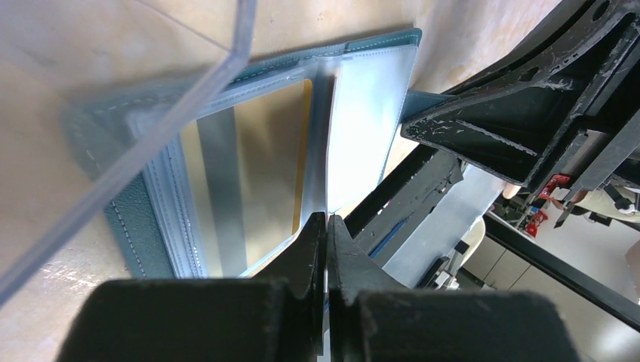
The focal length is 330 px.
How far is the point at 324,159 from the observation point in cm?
16.4

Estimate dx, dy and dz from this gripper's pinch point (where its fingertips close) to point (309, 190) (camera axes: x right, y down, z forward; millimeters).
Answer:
(-9, -14, 29)

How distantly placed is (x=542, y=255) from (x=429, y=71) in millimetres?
4678

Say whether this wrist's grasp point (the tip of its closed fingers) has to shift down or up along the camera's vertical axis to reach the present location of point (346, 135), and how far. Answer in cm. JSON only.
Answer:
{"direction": "up", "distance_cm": 4.2}

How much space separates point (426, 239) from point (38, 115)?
466mm

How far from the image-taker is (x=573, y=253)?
13.318 feet

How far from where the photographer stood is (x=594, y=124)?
148mm

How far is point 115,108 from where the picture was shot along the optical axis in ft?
0.29

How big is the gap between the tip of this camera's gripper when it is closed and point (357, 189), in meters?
0.06

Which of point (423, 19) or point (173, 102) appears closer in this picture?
point (173, 102)

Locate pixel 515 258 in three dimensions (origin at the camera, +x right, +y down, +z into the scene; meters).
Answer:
(2.398, 0.978, 4.090)

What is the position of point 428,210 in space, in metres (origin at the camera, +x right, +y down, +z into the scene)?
(0.121, 0.034, 0.382)

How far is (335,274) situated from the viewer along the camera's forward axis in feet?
0.27

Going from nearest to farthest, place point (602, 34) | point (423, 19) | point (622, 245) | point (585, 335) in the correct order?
point (602, 34) → point (423, 19) → point (585, 335) → point (622, 245)

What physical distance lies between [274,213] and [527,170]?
0.14m

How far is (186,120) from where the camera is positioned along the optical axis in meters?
0.10

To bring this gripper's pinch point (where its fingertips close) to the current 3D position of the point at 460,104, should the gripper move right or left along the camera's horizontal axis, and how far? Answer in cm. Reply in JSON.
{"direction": "right", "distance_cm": 7.6}

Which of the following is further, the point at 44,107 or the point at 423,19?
the point at 423,19

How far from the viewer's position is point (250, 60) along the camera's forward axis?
0.11 m

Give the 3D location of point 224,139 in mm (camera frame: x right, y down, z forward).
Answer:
(-37, -15, 118)

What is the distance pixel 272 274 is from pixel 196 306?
5.0 cm

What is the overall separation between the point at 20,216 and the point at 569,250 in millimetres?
5175

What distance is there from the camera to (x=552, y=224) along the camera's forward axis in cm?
426.8

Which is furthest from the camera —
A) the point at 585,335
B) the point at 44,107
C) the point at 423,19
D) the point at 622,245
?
the point at 622,245

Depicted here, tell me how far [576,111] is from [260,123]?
14.4 cm

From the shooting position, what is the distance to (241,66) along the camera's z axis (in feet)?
0.36

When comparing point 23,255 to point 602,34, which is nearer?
point 23,255
